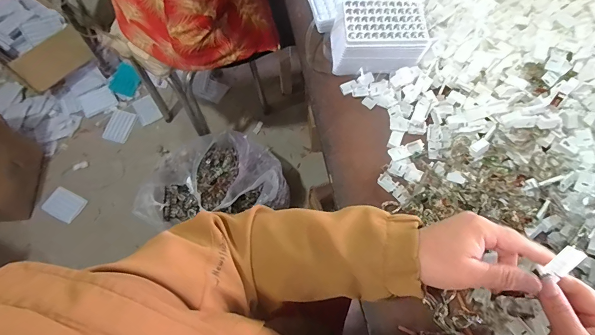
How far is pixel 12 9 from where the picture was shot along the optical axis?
1527 mm

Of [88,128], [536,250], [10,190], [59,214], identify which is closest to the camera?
[536,250]

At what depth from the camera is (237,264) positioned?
0.36 metres

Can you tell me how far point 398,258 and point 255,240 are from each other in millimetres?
143

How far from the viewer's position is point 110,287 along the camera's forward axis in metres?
0.23

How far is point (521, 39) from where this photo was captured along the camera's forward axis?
1.726 ft

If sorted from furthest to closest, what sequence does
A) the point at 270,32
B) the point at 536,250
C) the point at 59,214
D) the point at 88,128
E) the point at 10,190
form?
the point at 88,128, the point at 59,214, the point at 10,190, the point at 270,32, the point at 536,250

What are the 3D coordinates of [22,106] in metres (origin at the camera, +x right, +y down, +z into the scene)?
(-1.139, -0.252, 1.511)

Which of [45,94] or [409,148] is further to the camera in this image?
[45,94]

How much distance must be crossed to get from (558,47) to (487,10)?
12.5 centimetres

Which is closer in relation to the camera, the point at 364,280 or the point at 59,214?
the point at 364,280

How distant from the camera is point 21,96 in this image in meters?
1.55

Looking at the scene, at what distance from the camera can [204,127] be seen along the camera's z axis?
3.691 feet

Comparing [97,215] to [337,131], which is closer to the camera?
[337,131]

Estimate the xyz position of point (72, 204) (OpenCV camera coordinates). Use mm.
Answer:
(-830, 137, 1338)

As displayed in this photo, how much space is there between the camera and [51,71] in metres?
1.45

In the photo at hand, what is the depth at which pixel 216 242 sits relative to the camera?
0.35 metres

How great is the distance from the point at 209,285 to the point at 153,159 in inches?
46.36

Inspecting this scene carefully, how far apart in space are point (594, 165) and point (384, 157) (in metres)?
0.29

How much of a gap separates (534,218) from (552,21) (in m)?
0.31

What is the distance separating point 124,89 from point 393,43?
1.33 metres

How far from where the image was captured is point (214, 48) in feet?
2.67

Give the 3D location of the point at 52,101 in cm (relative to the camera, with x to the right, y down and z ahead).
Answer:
(-101.9, -27.7, 150.8)
